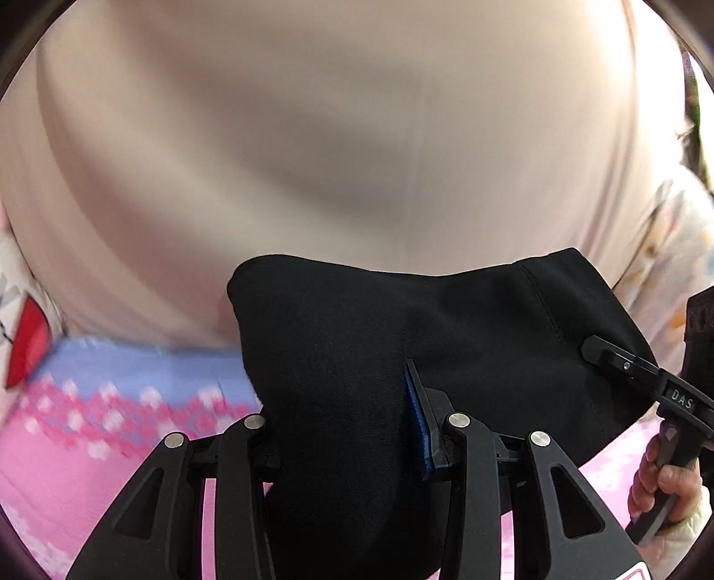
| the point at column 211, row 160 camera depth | 19.4cm |
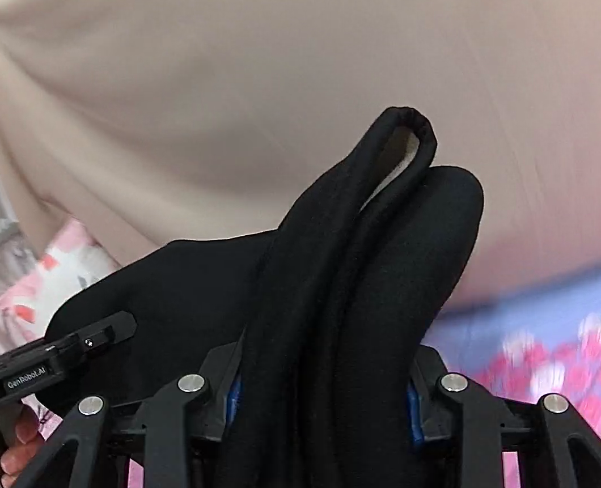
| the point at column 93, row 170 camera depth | 41.2cm |
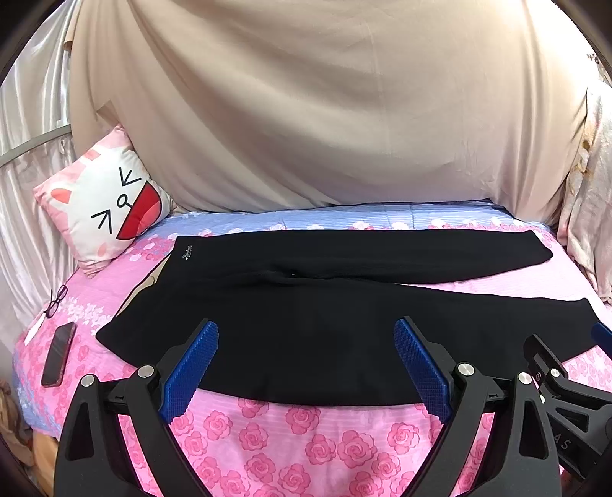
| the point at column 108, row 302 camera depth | 36.3cm |
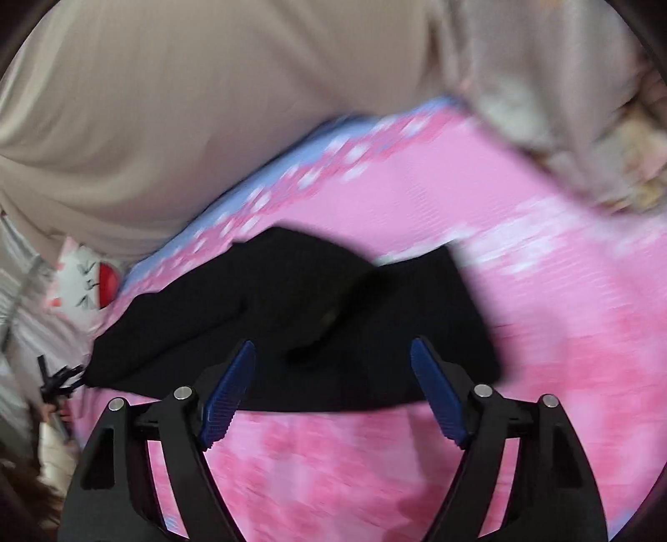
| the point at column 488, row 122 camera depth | 23.5cm |
